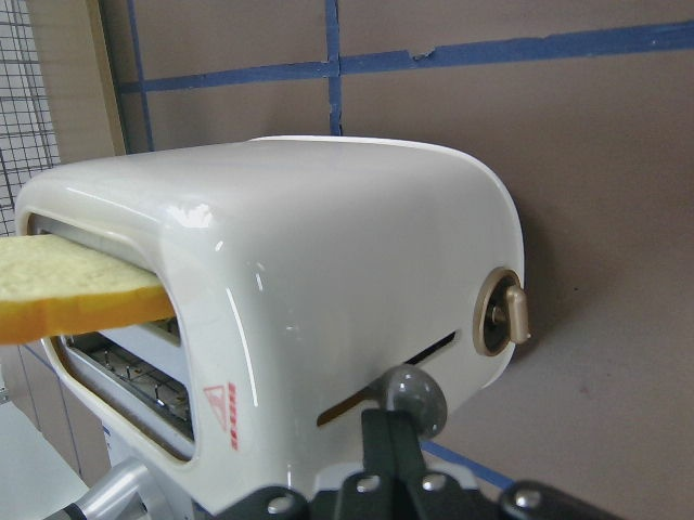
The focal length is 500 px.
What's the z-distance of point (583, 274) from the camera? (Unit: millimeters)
235 millimeters
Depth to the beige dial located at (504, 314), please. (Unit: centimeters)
21.9 centimeters
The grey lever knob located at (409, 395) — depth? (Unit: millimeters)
161 millimeters
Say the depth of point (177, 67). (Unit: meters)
0.413 meters
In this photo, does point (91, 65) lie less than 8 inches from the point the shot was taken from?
No
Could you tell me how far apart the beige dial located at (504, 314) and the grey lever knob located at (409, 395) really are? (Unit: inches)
3.1 inches
